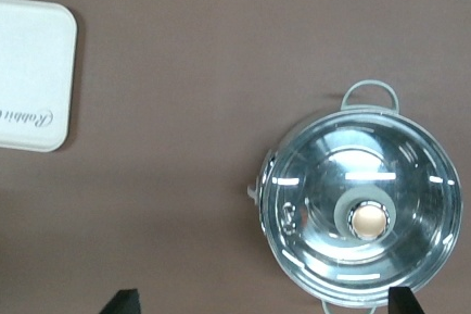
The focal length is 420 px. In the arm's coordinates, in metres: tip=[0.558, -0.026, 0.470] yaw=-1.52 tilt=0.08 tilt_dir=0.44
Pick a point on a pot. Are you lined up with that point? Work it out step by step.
Pot: pixel (360, 211)
Where the gripper would land: (289, 175)
Offset right in the image ≈ 0.079 m
Offset up in the image ≈ -0.030 m
Image right, in the arm's axes = (cos(yaw), sin(yaw)) = (cos(-1.52), sin(-1.52)) = (0.051, -0.999)
Image up, in the arm's axes = (-sin(yaw), cos(yaw)) = (0.999, 0.051)
Move = offset right · image right + offset up · image up = 0.079 · (0.051, -0.999) + (-0.030) · (0.999, 0.051) = (-0.026, -0.080) m
Target = tip + move = (0.558, -0.026) + (-0.026, -0.080) = (0.532, -0.106) m
Distance to move = √((-0.026)² + (-0.080)²) = 0.084 m
Lined up (within 0.02 m)? 0.084 ≥ 0.02, so no
